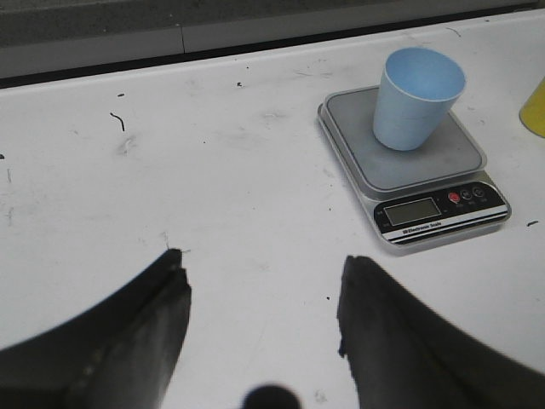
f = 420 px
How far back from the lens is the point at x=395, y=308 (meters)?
0.088m
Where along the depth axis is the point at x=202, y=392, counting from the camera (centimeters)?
33.0cm
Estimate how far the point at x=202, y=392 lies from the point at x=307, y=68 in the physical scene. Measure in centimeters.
41.5cm
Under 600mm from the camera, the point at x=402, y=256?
yes
